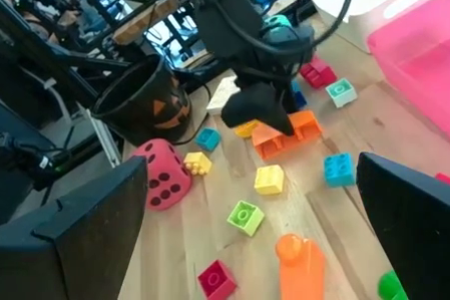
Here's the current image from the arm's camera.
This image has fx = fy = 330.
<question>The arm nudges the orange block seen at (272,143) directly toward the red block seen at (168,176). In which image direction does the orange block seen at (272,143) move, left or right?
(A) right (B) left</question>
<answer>B</answer>
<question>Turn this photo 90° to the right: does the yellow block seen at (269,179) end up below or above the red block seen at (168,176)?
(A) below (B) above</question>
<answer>A</answer>
